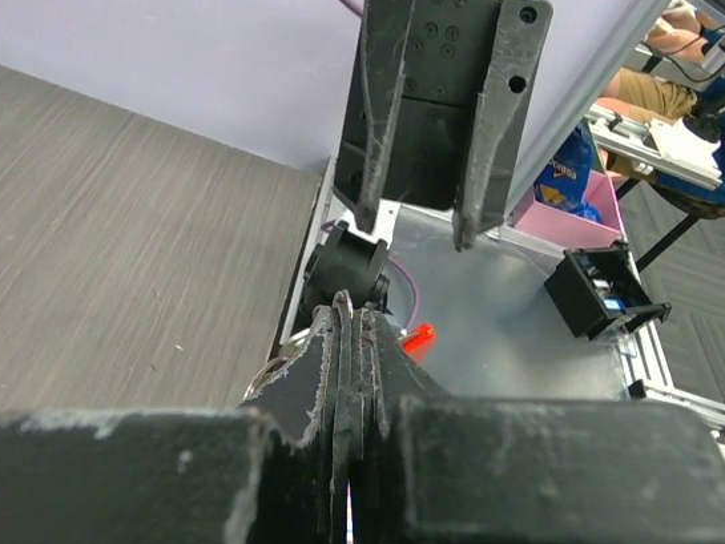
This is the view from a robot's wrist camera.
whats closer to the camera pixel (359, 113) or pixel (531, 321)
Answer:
Pixel (359, 113)
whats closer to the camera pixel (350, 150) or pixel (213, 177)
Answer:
Pixel (350, 150)
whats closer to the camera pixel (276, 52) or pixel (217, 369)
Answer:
Pixel (217, 369)
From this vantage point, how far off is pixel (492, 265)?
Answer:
82.9 cm
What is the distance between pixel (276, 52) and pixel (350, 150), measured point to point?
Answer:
55.6 cm
